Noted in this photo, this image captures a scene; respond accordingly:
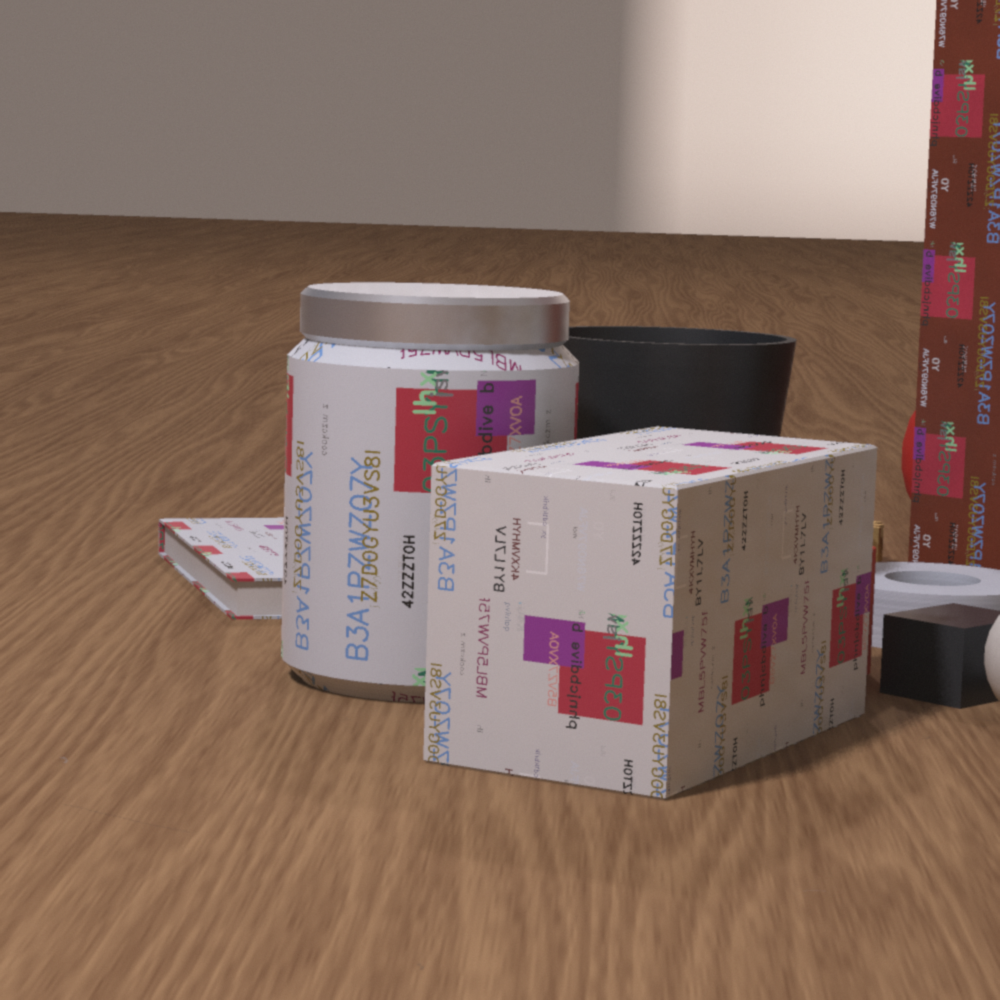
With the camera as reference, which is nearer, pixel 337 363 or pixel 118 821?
pixel 118 821

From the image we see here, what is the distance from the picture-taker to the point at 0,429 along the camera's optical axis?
1468 millimetres

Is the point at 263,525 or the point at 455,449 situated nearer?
the point at 455,449

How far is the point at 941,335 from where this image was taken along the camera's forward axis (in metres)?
1.032

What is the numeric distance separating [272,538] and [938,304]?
0.264 m

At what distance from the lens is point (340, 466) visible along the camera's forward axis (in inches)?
30.59

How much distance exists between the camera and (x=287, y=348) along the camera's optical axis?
2104 millimetres

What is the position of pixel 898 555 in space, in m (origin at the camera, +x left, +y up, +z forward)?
(-0.160, -0.022, 1.105)

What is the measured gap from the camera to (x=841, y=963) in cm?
54.3

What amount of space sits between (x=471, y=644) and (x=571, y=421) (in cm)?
12.0

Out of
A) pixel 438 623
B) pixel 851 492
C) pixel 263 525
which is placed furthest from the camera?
pixel 263 525

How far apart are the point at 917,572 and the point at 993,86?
0.195 meters

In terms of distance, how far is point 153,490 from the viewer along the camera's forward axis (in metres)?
1.235

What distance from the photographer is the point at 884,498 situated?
128.9 cm

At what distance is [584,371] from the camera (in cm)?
85.8

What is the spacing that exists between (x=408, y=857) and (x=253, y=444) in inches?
32.88

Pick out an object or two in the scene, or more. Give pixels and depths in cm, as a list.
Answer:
- block (937,655): 80.3 cm

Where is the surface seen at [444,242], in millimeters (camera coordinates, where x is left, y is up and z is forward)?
(91, 422, 4513)
